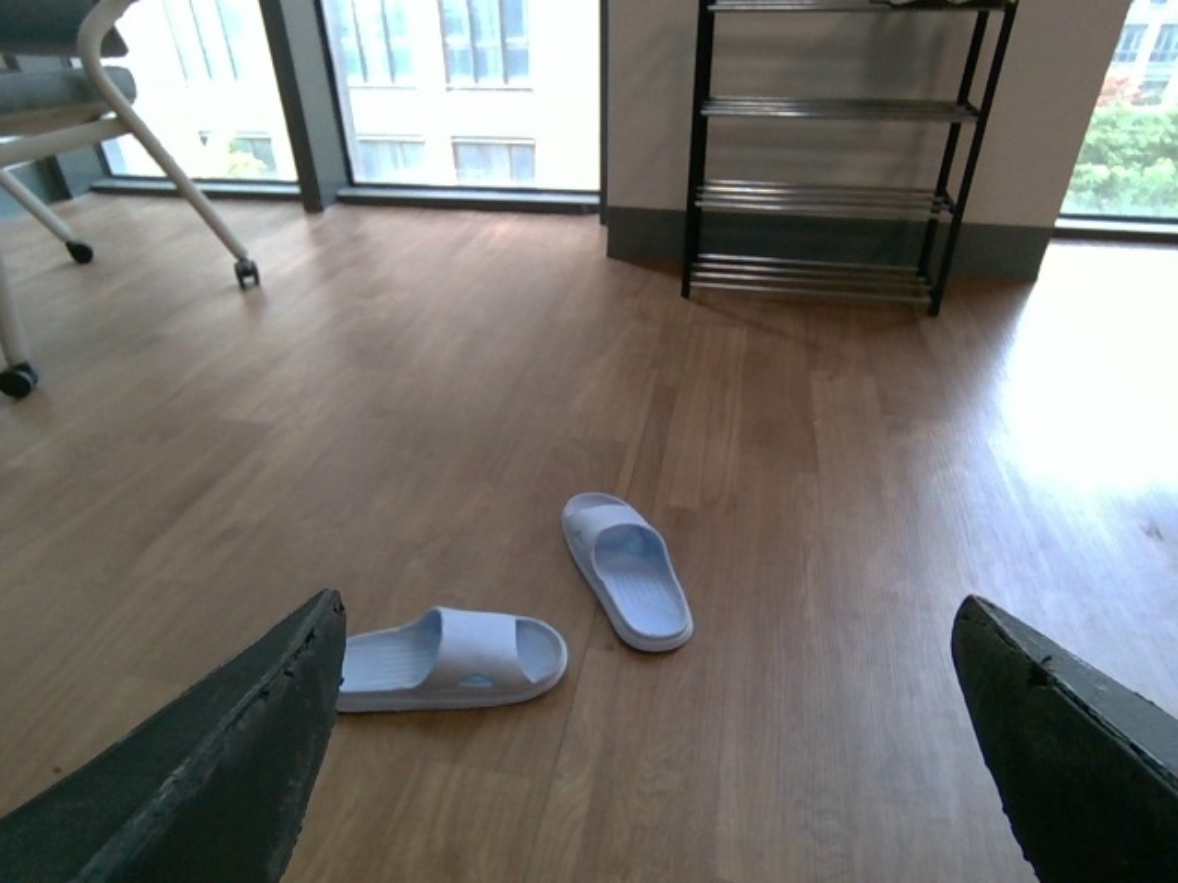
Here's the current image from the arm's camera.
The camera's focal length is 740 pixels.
the white slipper at (619, 552) aperture needed - 94 mm
camera depth of the white slipper at (619, 552) - 833 mm
